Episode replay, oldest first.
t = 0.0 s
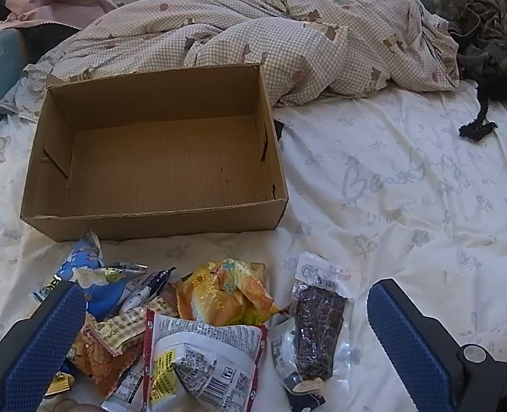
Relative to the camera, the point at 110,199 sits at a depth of 41 cm.
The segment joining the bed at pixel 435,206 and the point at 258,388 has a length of 30 cm.
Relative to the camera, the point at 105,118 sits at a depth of 43 cm.
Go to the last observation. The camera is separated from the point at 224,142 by 46 cm.
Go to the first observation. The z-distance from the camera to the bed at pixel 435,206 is 39 cm.
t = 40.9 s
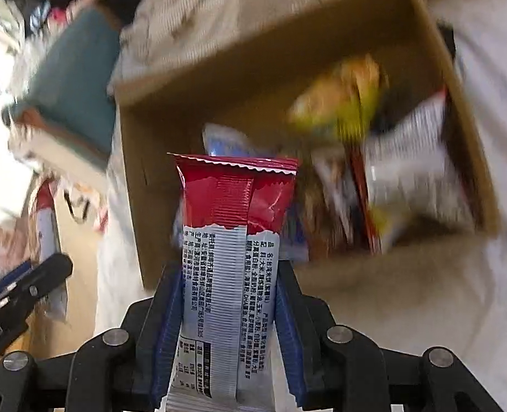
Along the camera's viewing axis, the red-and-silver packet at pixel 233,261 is 11 cm out.
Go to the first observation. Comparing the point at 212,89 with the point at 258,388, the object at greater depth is the point at 212,89.
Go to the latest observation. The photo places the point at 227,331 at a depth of 11 cm.
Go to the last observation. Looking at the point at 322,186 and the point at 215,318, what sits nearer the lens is the point at 215,318.
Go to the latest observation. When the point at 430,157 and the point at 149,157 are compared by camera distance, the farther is the point at 149,157.
